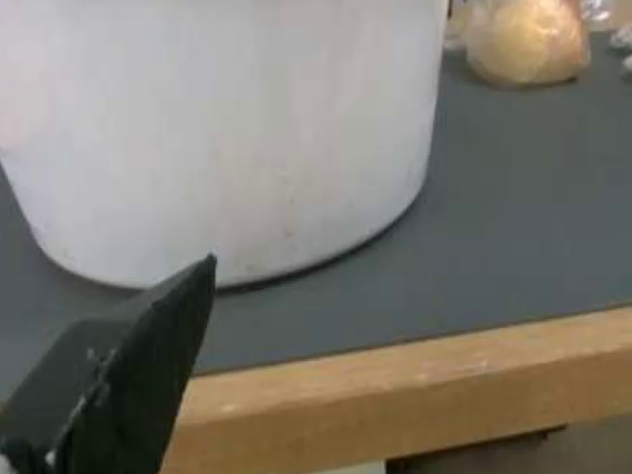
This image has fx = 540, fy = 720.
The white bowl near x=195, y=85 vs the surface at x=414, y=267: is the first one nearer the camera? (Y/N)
Y
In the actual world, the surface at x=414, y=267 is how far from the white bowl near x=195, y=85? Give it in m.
Just about 0.095 metres.
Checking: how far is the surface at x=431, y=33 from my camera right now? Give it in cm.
Around 21.1 centimetres.
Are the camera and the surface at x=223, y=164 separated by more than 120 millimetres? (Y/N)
Y
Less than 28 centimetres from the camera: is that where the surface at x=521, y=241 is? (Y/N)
Y
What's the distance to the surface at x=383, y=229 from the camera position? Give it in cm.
That's 23.4 centimetres.
